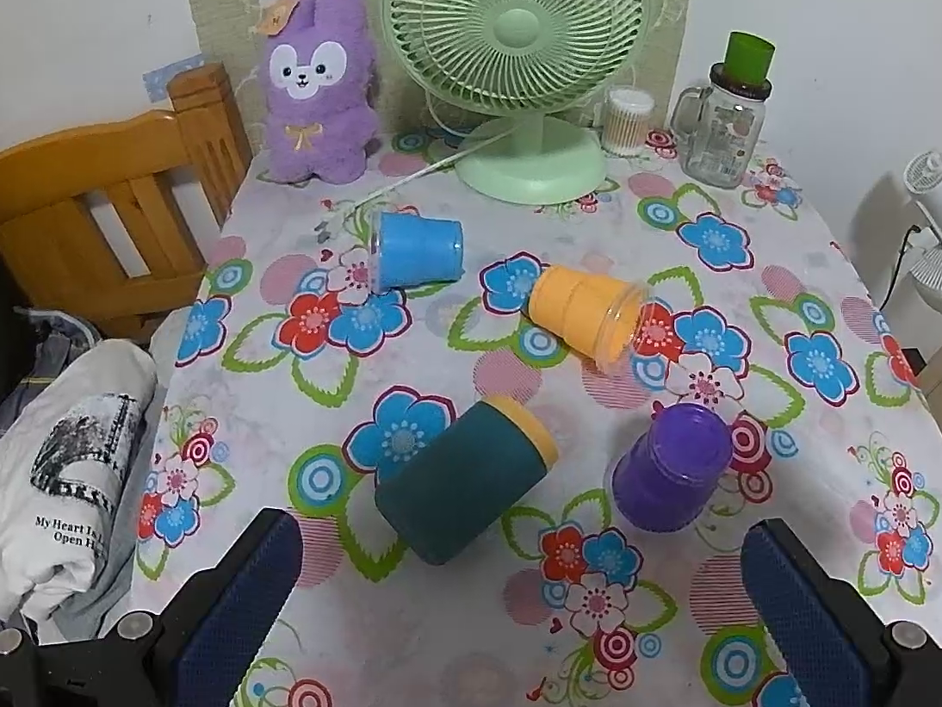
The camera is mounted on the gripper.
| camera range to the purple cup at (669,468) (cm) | 28.9 |
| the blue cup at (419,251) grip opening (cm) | 7.6 |
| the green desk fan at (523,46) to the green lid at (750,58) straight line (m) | 0.270 |
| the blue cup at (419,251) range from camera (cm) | 42.9 |
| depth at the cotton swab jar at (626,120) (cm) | 56.8 |
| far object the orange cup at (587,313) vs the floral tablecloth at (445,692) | orange cup |
